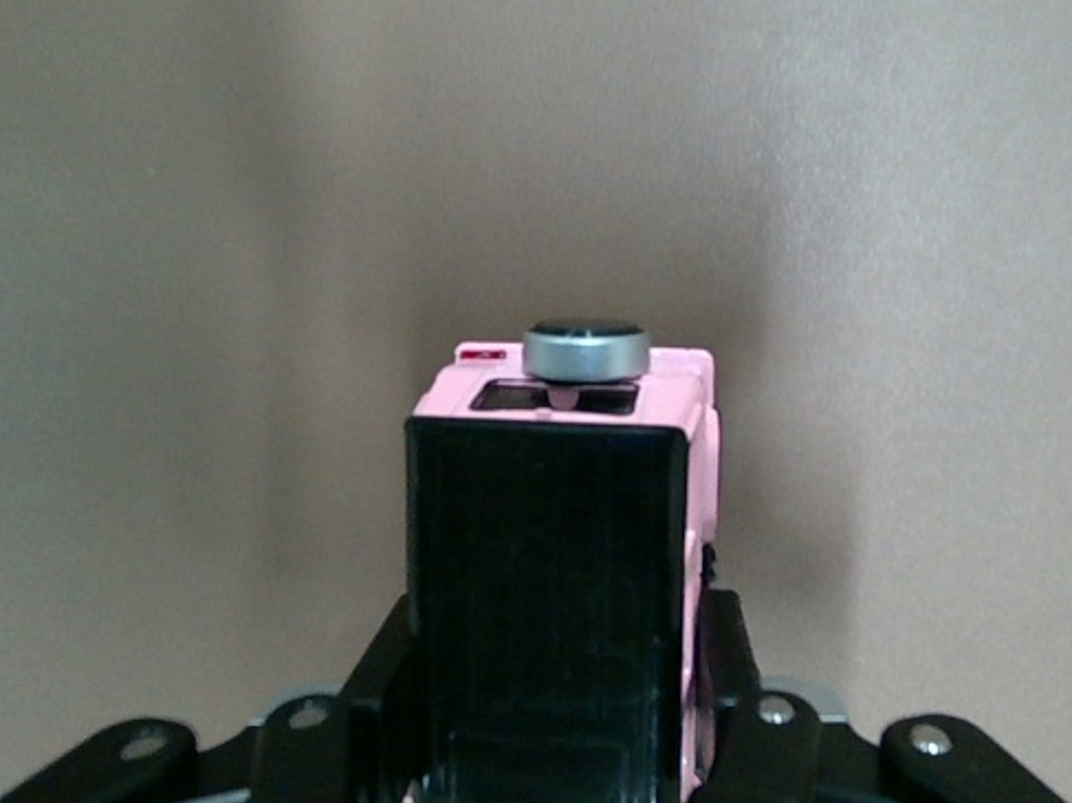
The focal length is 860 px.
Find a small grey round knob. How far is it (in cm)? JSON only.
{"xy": [584, 348], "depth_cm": 13.1}
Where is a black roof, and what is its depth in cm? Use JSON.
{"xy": [551, 601], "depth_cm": 12.2}
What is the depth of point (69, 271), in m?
0.189
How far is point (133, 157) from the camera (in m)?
0.185
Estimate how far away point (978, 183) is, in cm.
17.1
